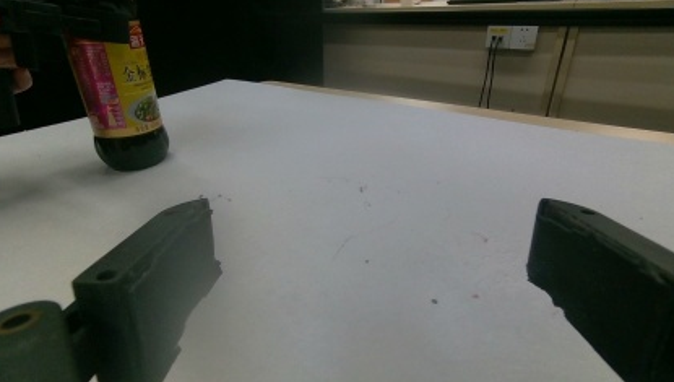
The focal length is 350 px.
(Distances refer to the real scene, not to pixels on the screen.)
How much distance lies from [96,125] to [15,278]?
155 millimetres

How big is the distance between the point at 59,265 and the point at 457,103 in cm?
152.6

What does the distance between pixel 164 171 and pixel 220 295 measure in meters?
0.188

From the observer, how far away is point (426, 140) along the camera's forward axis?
1.199 ft

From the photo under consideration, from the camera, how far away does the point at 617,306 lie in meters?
0.068

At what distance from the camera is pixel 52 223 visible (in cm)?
26.5

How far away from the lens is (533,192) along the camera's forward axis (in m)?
0.266

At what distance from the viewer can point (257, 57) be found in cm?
132.8

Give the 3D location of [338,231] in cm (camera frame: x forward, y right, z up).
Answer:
(23.7, 0.1, -2.7)

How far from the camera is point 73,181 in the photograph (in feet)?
1.078

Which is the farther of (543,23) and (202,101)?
(543,23)

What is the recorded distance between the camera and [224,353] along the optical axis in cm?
16.1

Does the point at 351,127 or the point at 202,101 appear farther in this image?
the point at 202,101

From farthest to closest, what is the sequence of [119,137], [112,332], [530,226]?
[119,137] → [530,226] → [112,332]

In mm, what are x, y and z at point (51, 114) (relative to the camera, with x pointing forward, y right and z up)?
(997, -813, 217)

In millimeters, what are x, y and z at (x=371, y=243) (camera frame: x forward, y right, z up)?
(225, 22, -33)

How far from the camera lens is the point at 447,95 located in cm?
152.0

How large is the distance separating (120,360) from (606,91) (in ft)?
5.266

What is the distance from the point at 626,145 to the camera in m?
0.334

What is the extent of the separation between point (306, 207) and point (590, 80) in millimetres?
1429

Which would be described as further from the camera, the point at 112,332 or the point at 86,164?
the point at 86,164

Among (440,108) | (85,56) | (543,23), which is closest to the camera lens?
(85,56)

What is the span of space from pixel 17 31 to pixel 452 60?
144.8cm
